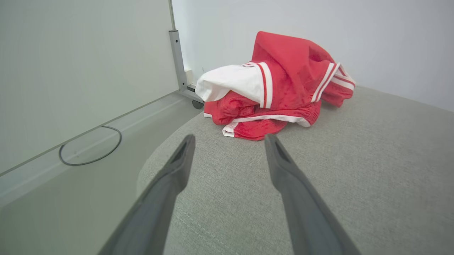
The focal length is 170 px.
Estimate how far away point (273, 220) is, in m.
0.18
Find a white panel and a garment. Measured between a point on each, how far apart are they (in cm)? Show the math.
White panel: at (81, 53), depth ≈ 55.2 cm
Garment: at (280, 88), depth ≈ 23.9 cm
Offset across the image ≈ 60.4 cm
Depth offset = 55.2 − 23.9 = 31.3 cm
Straight-line distance = √(offset across the image² + depth offset²) = √(60.4² + 31.3²) = 68.0 cm
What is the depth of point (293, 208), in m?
0.07
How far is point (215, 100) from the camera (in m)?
0.26
